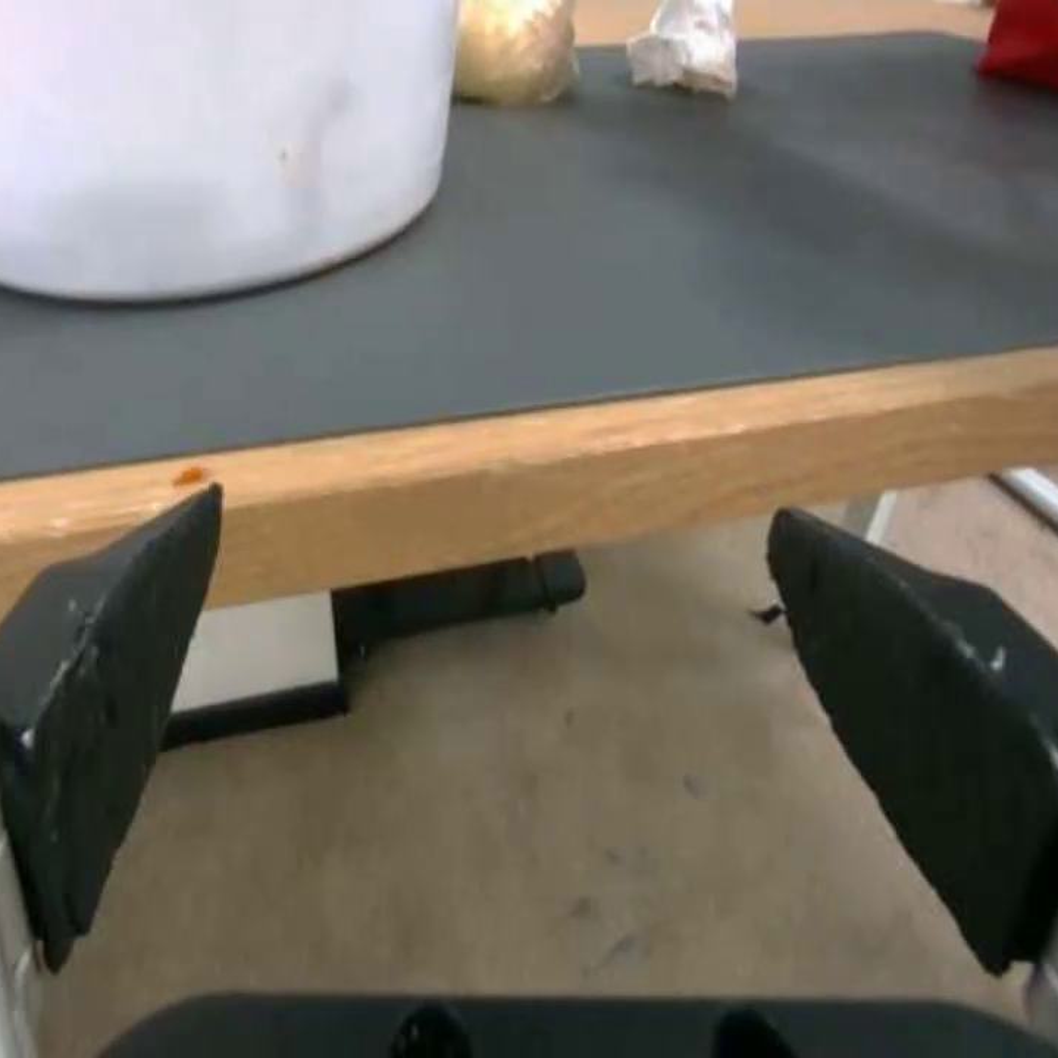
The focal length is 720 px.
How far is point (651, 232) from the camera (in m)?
0.26
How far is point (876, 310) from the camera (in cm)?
21.6
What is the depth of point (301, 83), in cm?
19.2
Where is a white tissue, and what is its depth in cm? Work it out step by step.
Pixel: (685, 49)
Endpoints: (626, 48), (735, 48)
Span in the image = 735 − 626 = 109 px
True span ≈ 5.9 cm
Distance from the camera = focal length × true span ÷ span in the image = 720 × 5.9 ÷ 109 = 39.0 cm
